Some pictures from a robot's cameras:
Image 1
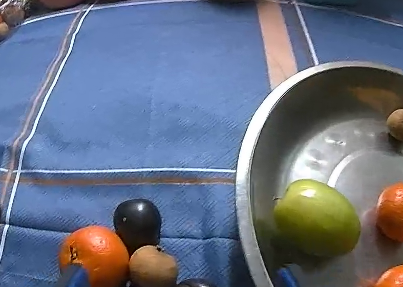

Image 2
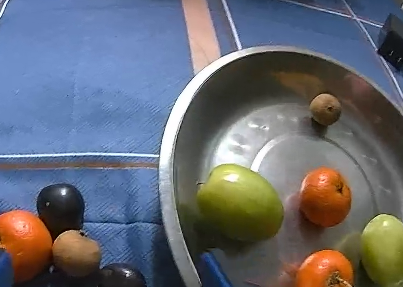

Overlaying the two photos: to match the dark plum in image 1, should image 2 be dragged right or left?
Right
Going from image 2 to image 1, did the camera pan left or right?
Left
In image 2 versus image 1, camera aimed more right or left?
Right
